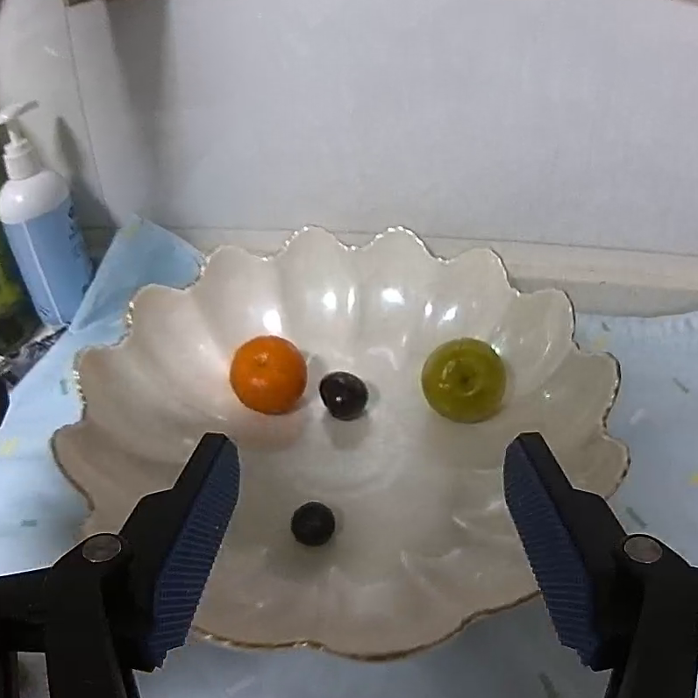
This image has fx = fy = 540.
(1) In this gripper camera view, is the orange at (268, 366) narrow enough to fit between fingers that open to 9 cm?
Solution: Yes.
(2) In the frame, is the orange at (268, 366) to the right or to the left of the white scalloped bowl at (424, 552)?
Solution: Left.
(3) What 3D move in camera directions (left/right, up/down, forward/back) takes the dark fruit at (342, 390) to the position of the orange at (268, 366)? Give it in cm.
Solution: Left 4.2 cm, then up 1.3 cm, then back 0.1 cm.
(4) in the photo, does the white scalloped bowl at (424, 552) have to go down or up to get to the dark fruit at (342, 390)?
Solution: Up.
